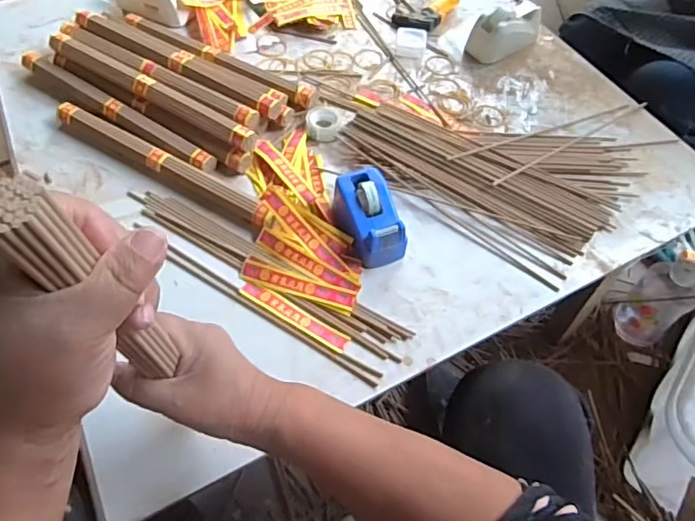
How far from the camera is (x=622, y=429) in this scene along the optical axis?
0.907 meters

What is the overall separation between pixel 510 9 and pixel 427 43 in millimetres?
128

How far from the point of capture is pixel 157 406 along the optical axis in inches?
13.31

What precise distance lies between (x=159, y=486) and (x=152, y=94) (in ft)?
1.448

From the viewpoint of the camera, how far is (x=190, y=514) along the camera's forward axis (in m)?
0.825

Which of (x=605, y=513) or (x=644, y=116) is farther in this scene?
(x=644, y=116)

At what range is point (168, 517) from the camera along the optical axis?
816mm

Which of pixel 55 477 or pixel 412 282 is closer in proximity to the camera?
pixel 55 477

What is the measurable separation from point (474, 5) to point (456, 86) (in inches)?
8.37

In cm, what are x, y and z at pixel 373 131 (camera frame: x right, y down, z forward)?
(3.2, -16.2, 65.3)

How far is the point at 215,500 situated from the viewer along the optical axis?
32.99 inches

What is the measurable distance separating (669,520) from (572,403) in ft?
0.848

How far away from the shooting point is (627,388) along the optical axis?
951 millimetres

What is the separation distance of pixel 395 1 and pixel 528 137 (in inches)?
13.84

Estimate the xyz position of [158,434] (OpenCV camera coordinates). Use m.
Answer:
(-0.164, 0.150, 0.472)

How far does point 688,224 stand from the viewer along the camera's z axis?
2.054ft

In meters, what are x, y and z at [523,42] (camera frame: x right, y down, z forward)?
(0.265, -0.329, 0.779)

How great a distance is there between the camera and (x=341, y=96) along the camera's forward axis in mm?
709

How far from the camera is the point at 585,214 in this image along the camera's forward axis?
0.617 metres

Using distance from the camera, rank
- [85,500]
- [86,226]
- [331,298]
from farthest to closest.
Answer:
[331,298] → [85,500] → [86,226]

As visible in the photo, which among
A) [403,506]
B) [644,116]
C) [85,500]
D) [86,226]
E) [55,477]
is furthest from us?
[644,116]

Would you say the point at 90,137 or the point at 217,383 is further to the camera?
the point at 90,137

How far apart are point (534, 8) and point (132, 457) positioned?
0.768 metres
